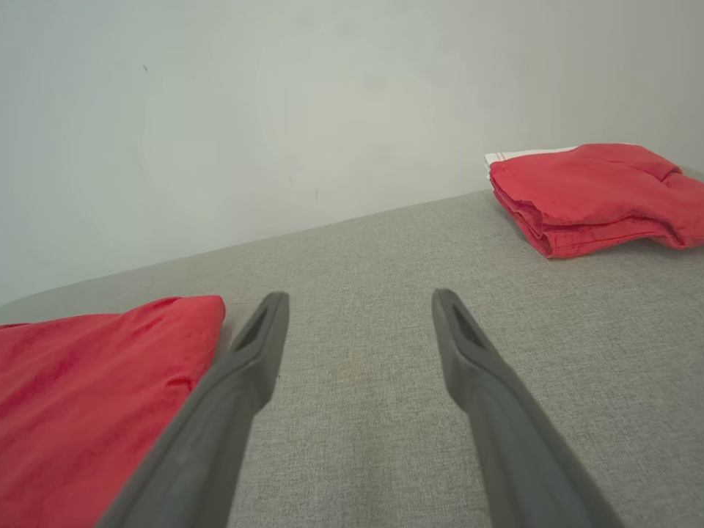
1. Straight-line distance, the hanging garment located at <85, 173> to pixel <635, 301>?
No hanging garment in view, so I can't say.
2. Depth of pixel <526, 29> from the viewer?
approx. 19.7in
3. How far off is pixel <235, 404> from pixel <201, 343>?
approx. 7.7in
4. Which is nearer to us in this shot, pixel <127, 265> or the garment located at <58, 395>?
the garment located at <58, 395>
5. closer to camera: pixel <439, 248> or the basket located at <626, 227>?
No basket in view, so I can't say.
